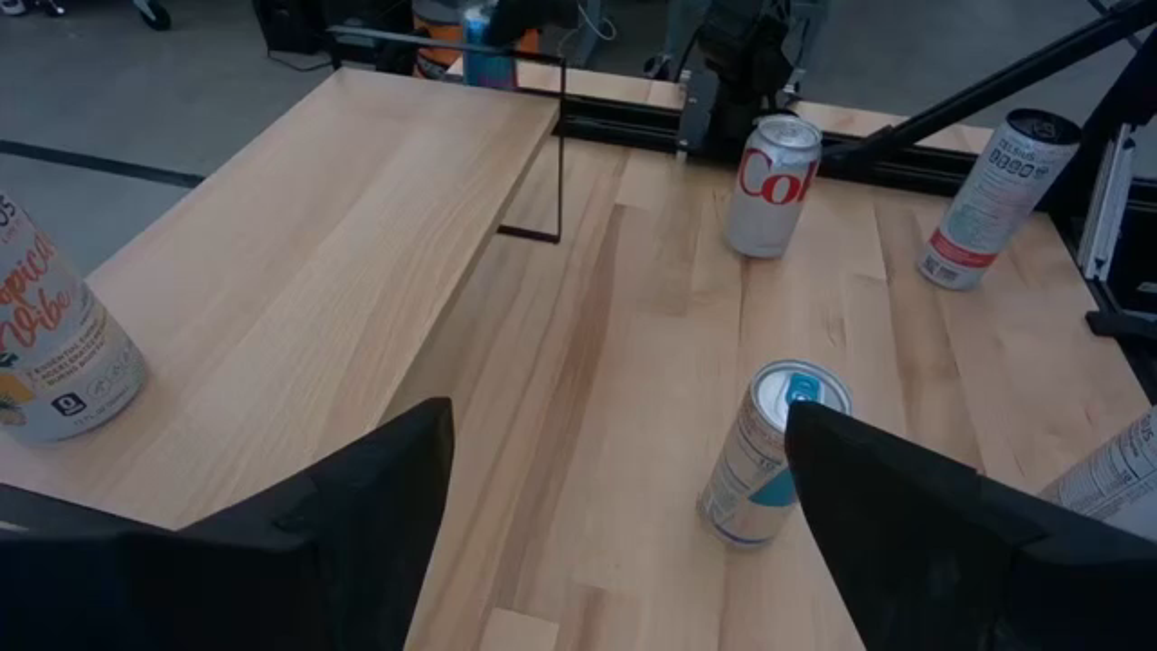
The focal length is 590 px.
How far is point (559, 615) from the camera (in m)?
0.350
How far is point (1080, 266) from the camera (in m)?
0.591
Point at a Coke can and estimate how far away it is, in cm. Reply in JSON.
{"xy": [781, 150], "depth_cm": 49.0}
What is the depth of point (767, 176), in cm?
50.5
